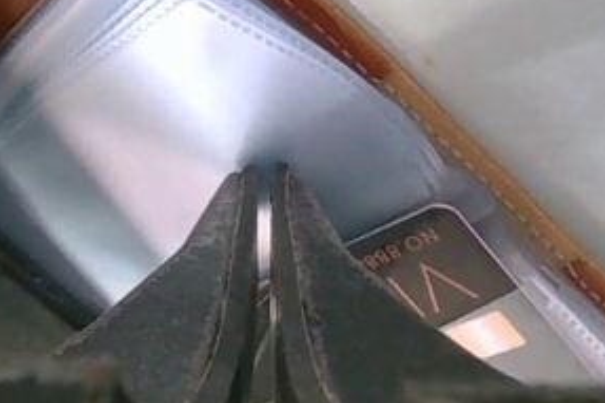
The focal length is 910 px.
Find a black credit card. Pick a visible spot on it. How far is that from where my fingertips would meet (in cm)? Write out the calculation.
Where the fingertips would meet: at (263, 190), depth ≈ 14.9 cm
Black credit card: at (424, 254), depth ≈ 14.5 cm
Forward = object depth − fingertip depth = 14.5 − 14.9 = -0.4 cm
Right of the fingertips ≈ 2.6 cm
Down from the fingertips ≈ 1.0 cm
Total distance = √(forward² + right² + down²) = √((-0.4)² + 2.6² + 1.0²) = 2.8 cm
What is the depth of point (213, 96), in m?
0.144
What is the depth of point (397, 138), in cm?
14.0
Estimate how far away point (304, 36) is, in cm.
13.6
